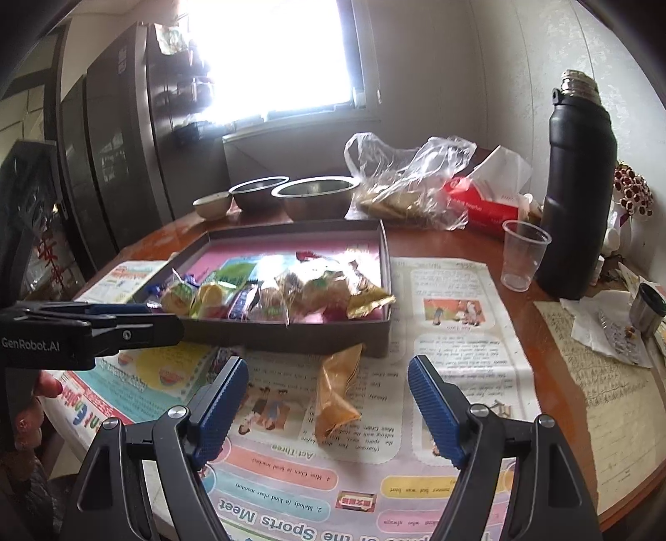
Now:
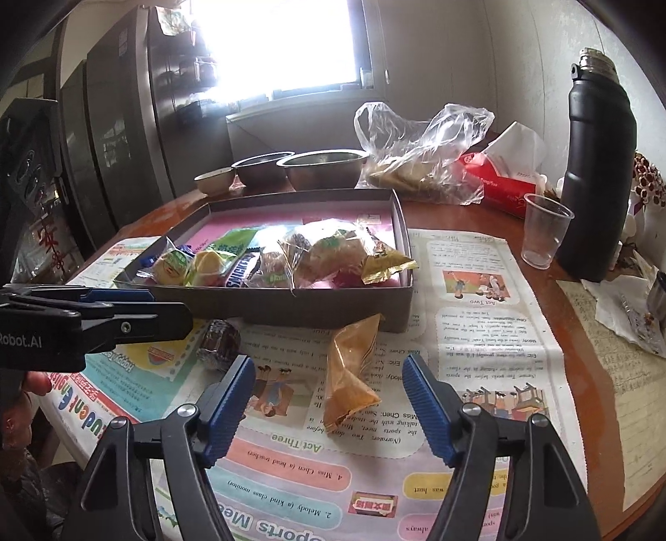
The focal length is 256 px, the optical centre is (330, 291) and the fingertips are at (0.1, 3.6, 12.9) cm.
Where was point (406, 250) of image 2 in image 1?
[388, 285]
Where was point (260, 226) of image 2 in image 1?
[257, 256]
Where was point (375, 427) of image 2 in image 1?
[358, 438]
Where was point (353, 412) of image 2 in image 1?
[338, 426]
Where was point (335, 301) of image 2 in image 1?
[324, 332]
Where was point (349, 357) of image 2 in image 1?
[336, 381]
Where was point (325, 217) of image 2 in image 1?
[317, 249]
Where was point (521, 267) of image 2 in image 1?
[499, 291]
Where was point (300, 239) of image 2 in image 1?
[293, 278]
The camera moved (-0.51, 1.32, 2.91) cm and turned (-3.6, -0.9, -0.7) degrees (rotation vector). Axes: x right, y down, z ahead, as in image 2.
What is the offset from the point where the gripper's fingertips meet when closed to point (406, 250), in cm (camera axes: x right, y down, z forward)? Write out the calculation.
In image 1: (388, 285)
Lens distortion: small
Corrected for the turn = (388, 285) rotated by (3.6, 0.9, 0.7) degrees = (393, 270)
Disparity in y = 270 - 250 = 20 px
Pixels from centre = 270 - 291 = -21 px
Depth = (focal length * move down - pixels from centre * move ahead) / disparity = (256 * 1.32 - (-21) * 2.91) / 20 = (337.92 - (-61.11)) / 20 = 399.03 / 20 = 20.0 cm
Right of the camera: about 6.2 cm
Down from the camera: about -3.3 cm
Offset = (right, down, depth) - fingertips = (6.2, -3.3, 20.0) - (0.1, 3.6, 12.9) = (6.1, -6.9, 7.1) cm
Between the fingers? no
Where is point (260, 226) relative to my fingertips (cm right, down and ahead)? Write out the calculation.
In image 1: (257, 256)
Lens distortion: too large to triangulate
Depth: about 33.6 cm
Right of the camera: about -9.7 cm
Down from the camera: about -8.9 cm
Offset = (right, down, depth) - fingertips = (-9.7, -8.9, 33.6) - (0.1, 3.6, 12.9) = (-9.8, -12.5, 20.7) cm
Between the fingers? no
